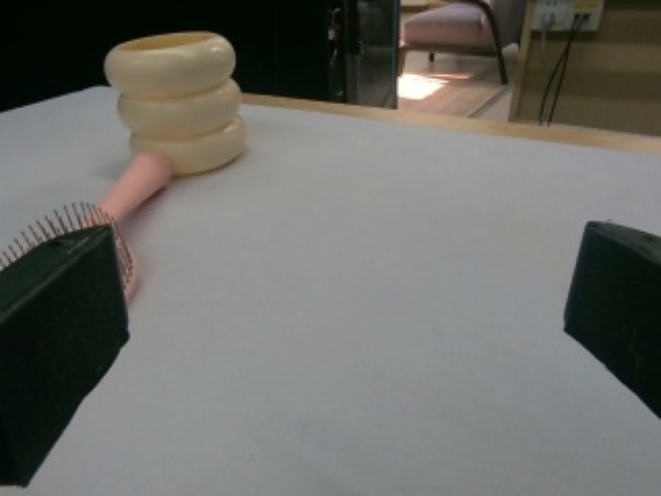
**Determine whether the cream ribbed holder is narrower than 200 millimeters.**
Yes.

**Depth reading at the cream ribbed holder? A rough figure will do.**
345 millimeters.

